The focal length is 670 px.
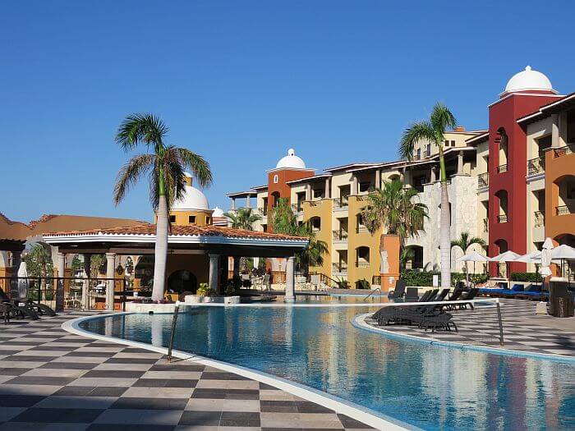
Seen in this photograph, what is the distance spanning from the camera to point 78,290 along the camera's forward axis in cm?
3102

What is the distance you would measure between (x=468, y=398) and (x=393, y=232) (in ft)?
121

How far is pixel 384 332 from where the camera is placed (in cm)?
1577

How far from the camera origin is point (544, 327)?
17.6 m

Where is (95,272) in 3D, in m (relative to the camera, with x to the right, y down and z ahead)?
(-15.71, 4.64, 55.06)

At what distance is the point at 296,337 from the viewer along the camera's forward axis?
15609 mm

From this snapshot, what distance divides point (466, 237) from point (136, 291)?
70.3ft

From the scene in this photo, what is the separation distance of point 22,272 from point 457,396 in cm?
2316

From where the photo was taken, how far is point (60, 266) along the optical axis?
27.6m

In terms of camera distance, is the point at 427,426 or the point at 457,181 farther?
the point at 457,181

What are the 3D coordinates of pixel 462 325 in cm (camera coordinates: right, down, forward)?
(474, 299, 1823)

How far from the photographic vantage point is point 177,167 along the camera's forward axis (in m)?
22.6

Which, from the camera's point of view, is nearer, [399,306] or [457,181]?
[399,306]

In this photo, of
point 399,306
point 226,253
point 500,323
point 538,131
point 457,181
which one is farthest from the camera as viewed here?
point 457,181

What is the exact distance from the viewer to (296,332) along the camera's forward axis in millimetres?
16938

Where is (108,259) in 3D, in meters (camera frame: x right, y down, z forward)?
(-6.86, 1.69, 25.67)

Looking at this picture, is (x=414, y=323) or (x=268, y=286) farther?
(x=268, y=286)

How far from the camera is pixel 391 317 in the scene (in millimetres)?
17250

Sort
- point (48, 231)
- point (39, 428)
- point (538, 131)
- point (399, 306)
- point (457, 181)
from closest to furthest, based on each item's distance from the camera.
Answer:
point (39, 428), point (399, 306), point (538, 131), point (457, 181), point (48, 231)

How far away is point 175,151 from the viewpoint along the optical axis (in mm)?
22531

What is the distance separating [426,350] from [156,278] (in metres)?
12.2

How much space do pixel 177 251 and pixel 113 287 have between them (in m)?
5.30

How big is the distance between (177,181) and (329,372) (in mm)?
13465
